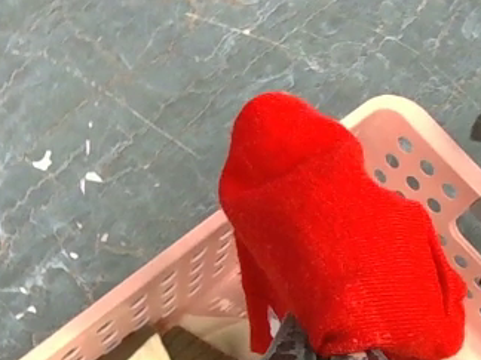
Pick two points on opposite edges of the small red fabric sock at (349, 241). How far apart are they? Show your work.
Actual size ≈ 5.0 cm
Opposite edges: (224, 210), (450, 267)
Apparent size = √((450 - 224)² + (267 - 210)²) = 233 px
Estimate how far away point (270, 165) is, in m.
0.138
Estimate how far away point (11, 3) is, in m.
0.346
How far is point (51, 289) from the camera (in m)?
0.302
